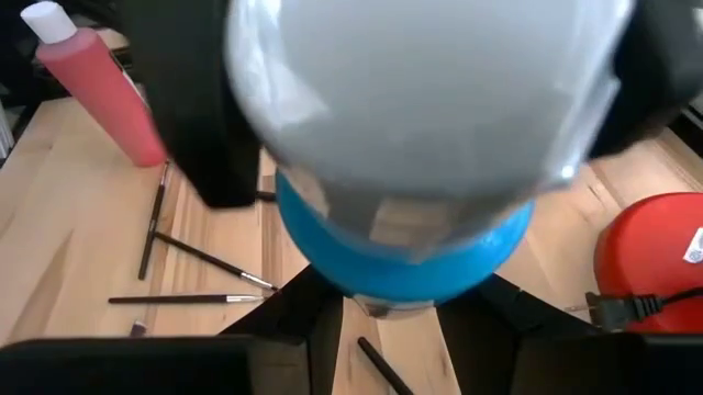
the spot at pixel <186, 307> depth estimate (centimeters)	29.1
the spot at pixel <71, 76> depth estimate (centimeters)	30.0
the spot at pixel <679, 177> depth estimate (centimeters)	31.5
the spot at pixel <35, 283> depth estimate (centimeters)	32.1
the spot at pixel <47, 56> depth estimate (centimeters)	28.9
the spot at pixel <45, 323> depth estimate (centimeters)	29.6
